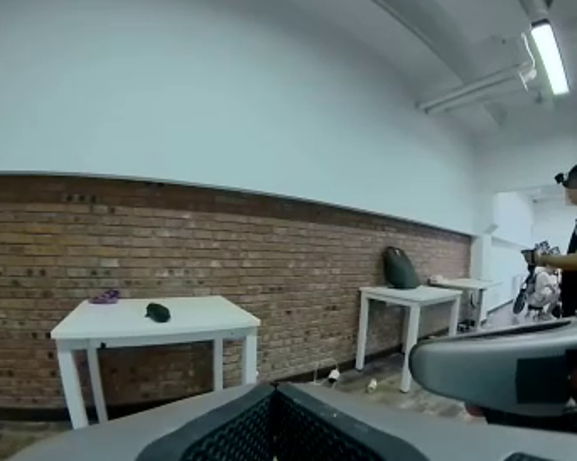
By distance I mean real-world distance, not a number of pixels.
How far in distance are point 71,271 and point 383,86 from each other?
3029 millimetres

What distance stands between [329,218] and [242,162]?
0.878 metres

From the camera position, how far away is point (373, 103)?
229.5 centimetres

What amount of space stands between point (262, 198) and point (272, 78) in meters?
0.870

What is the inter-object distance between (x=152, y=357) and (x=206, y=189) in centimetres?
108.9

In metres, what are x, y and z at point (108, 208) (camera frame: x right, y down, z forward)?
(-1.000, -0.146, 1.238)

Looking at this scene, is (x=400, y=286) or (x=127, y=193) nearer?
(x=127, y=193)

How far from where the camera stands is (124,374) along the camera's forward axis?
117.4 cm

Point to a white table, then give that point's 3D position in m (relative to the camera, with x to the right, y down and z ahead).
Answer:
[189, 326], at (-0.378, 0.366, 0.884)

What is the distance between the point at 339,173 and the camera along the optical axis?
6.475 ft

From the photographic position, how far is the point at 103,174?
44.24 inches

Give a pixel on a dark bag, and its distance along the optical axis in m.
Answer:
(399, 267), 2.244 m

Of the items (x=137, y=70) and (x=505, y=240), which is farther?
(x=505, y=240)

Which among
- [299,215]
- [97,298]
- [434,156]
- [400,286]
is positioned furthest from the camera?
[434,156]

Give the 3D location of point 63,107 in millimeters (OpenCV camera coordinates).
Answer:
(-1158, -691, 1004)

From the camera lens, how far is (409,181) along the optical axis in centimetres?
250.6

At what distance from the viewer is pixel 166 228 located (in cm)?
140.5

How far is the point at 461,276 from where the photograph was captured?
11.368ft

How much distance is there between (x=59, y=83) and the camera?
0.988 m
